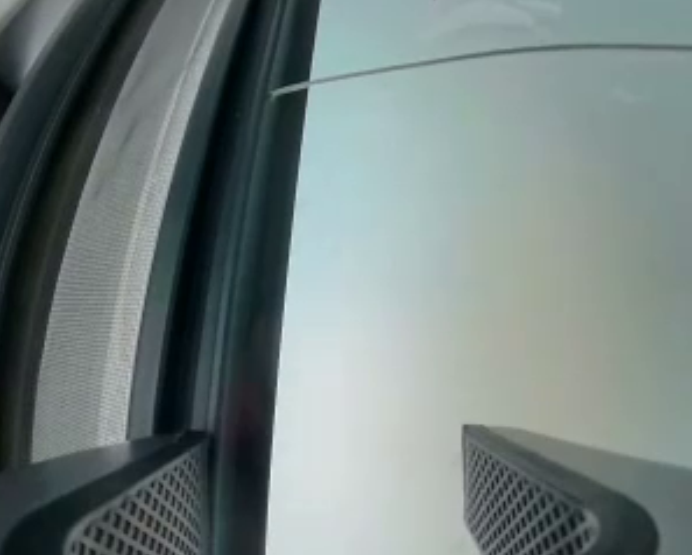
The point at column 126, row 185 or the point at column 485, row 246, which one's closer?
Answer:
The point at column 485, row 246 is in front.
The point at column 499, row 455 or the point at column 385, row 483, which one's closer?
Answer:
The point at column 499, row 455 is in front.
Tell me how far into the scene the point at column 17, row 336 sits, measured from the camera.
Answer:
14 centimetres from the camera.
What's the depth to the point at column 33, row 297?
Answer:
Looks like 15 centimetres.
How far away from the viewer does the point at column 390, row 500 sit?
Answer:
That's 14 centimetres.
How distant is the point at column 17, row 336 from the point at column 126, row 185?
Answer:
Estimated: 13 centimetres.
distance the point at column 485, row 246 and the point at column 33, row 297
Answer:
Around 22 centimetres.
